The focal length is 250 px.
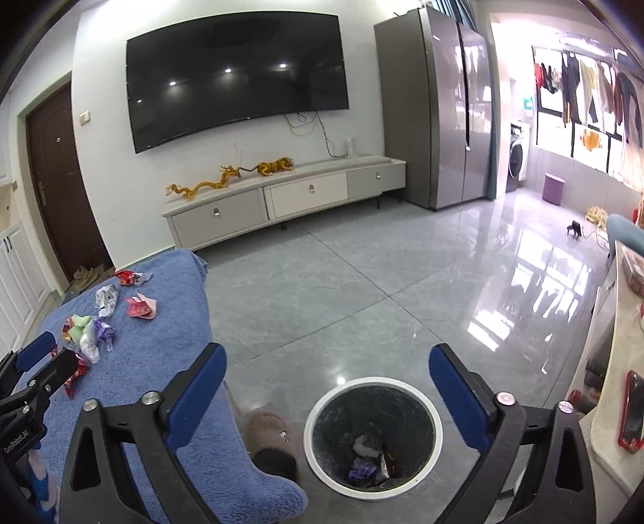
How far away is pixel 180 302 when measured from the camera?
0.381 meters

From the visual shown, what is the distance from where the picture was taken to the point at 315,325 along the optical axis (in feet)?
3.128

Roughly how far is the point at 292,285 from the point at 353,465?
86.3 centimetres

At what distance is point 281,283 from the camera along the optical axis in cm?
120.9

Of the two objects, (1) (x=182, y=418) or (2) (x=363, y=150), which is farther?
(2) (x=363, y=150)

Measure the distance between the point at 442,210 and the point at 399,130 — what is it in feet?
2.494

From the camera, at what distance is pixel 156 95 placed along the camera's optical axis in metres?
0.934

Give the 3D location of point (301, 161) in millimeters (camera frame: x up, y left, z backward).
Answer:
(851, 195, -1730)

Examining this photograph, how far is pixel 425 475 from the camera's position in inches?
10.95

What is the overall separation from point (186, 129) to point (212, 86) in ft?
1.061

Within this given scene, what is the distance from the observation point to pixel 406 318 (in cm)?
93.8

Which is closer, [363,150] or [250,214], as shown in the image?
[250,214]

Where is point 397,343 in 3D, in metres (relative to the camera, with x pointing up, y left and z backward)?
(-0.245, -0.249, -0.843)

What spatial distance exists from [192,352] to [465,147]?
2219 mm

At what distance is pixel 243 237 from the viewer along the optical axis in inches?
67.03

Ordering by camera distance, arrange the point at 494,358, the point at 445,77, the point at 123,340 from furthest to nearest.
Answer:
the point at 445,77 > the point at 494,358 > the point at 123,340

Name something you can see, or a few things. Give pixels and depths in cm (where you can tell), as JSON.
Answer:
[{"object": "white counter", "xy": [612, 403]}, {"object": "white-rimmed bin", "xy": [322, 456], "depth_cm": 36.5}, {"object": "red phone", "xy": [632, 411]}]

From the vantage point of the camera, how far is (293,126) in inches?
61.49
